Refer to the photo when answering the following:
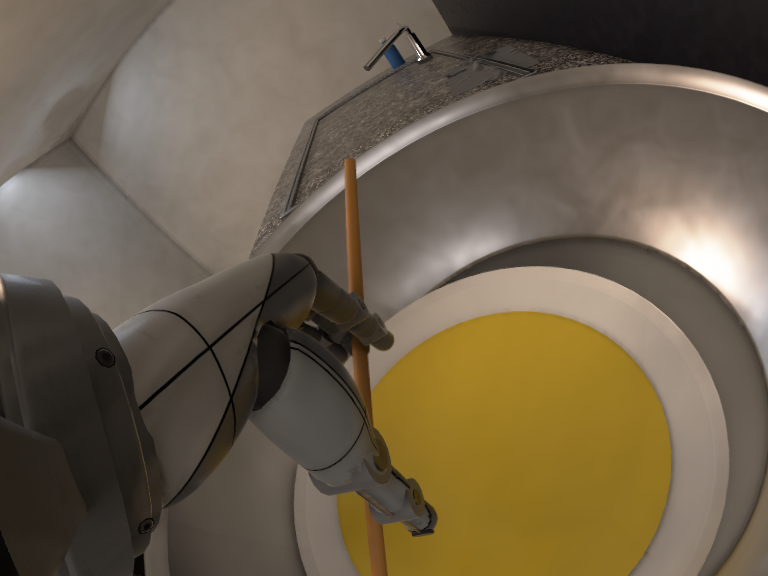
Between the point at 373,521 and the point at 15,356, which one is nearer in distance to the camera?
the point at 15,356

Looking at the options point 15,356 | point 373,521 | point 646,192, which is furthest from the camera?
point 646,192

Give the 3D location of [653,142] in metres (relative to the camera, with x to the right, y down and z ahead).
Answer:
(0.307, -0.166, 0.271)

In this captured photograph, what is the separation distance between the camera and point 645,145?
0.918 feet

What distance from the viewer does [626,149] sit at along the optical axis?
300 millimetres

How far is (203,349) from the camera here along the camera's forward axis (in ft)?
0.201

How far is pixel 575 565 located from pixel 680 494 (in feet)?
0.297

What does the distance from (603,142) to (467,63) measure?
41.53 inches

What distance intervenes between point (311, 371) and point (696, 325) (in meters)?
0.355

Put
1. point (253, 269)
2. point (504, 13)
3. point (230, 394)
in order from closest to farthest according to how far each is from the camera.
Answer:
1. point (230, 394)
2. point (253, 269)
3. point (504, 13)

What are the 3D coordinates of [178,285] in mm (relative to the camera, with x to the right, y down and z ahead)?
(-2226, -27, 3180)

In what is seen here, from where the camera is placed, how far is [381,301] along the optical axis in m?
0.457

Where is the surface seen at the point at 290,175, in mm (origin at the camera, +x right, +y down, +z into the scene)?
(-395, -475, 1330)

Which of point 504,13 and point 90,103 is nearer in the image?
point 504,13

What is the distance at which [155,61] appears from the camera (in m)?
2.038

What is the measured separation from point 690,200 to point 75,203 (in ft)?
12.809

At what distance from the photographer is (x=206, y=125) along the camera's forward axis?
8.432 feet

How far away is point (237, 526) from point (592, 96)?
2.117ft

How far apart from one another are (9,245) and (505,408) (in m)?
3.340

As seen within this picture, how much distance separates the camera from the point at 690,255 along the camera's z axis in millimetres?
255

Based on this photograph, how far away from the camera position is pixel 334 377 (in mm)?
90

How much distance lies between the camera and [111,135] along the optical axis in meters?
2.382
